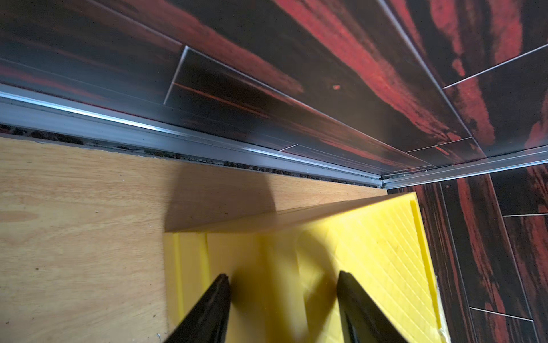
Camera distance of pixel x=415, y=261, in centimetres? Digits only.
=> 15.4
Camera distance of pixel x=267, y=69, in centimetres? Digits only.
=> 16.3
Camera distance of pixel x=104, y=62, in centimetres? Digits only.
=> 15.2
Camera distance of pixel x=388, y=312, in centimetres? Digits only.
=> 11.2
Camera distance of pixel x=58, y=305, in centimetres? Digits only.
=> 17.6
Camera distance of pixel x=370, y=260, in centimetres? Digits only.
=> 10.7
